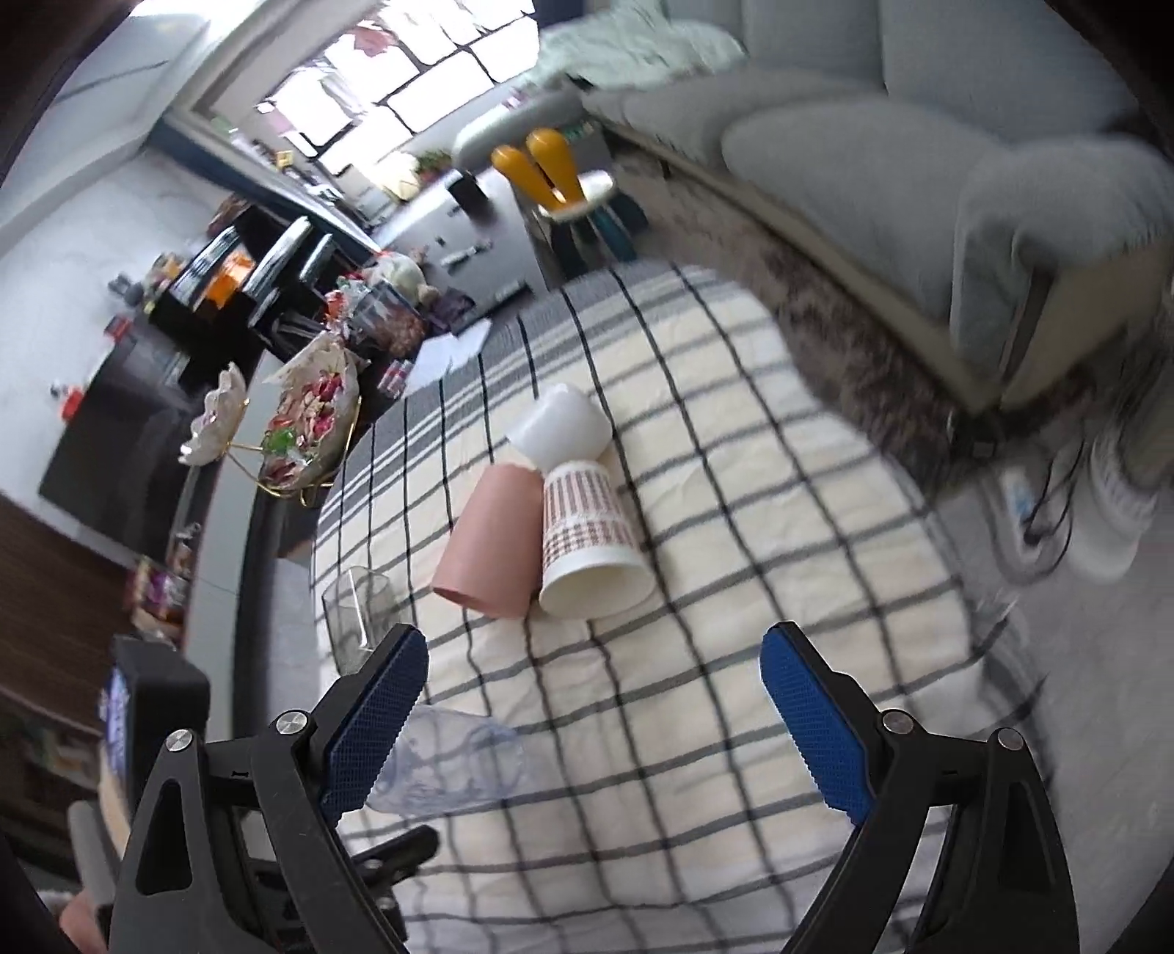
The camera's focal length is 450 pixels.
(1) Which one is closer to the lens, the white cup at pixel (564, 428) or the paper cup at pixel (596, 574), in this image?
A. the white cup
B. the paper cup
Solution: B
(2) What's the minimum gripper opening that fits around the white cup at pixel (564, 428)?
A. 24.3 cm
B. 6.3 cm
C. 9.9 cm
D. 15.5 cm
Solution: B
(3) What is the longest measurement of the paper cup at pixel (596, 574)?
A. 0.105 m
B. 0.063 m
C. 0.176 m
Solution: A
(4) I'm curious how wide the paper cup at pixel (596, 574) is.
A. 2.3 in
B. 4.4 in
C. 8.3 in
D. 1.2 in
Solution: A
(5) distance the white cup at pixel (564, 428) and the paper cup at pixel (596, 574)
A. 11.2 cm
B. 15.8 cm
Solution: A
